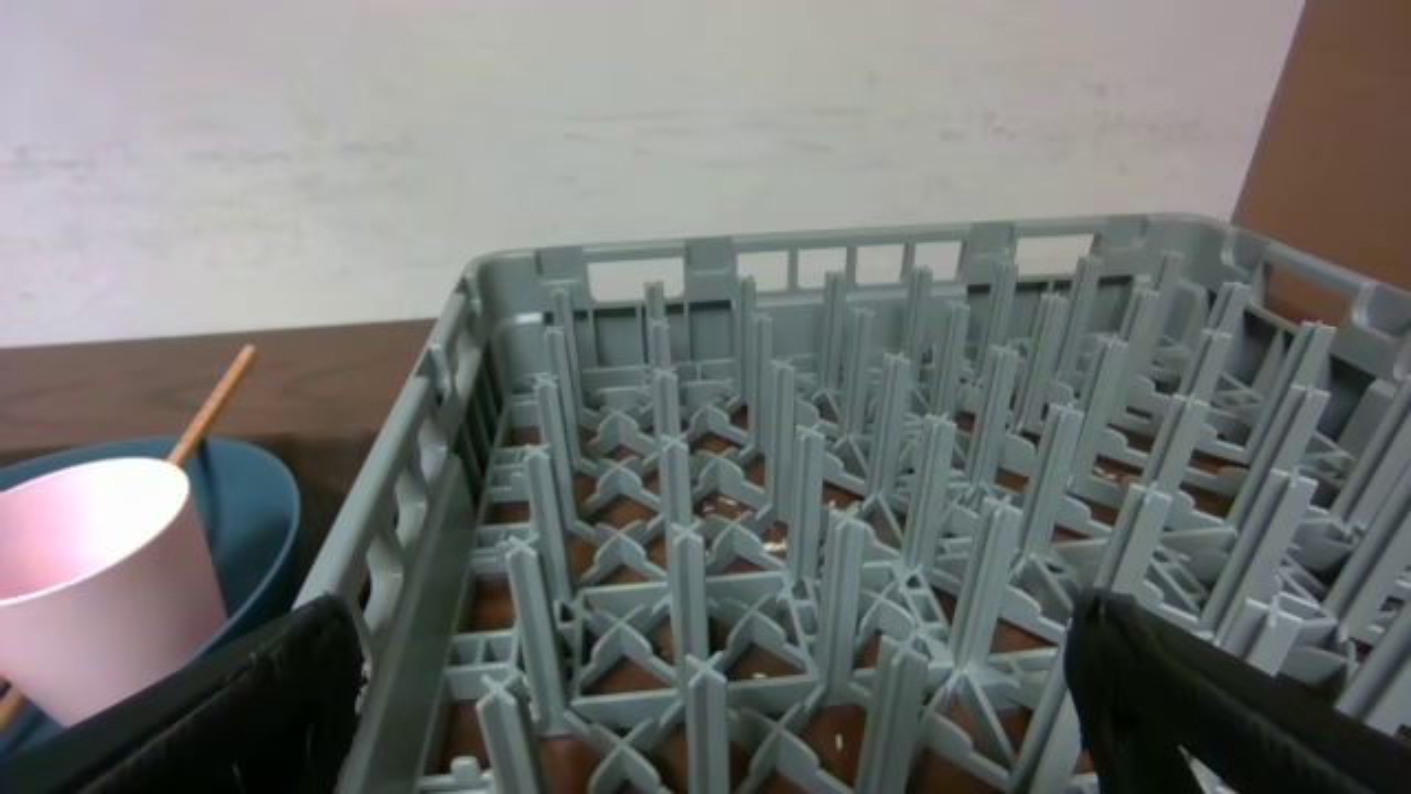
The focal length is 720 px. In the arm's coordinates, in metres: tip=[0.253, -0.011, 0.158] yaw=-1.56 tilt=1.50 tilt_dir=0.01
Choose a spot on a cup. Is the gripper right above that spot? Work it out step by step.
Cup: pixel (111, 587)
Where the gripper would land: below the picture
Gap right in the picture ≈ -0.191 m
Gap up in the picture ≈ 0.100 m
Picture right, in the arm's axes = (cos(yaw), sin(yaw)) = (cos(-1.56), sin(-1.56)) = (0.011, -1.000)
Picture up, in the arm's axes = (-sin(yaw), cos(yaw)) = (1.000, 0.011)
Move = gap right · picture right + gap up · picture up = -0.191 · (0.011, -1.000) + 0.100 · (1.000, 0.011) = (0.098, 0.192) m
Goal = tip + move = (0.253, -0.011) + (0.098, 0.192) = (0.351, 0.181) m
Distance to move = √(0.098² + 0.192²) = 0.216 m
Lined up (within 0.02 m)? 0.216 ≥ 0.02, so no
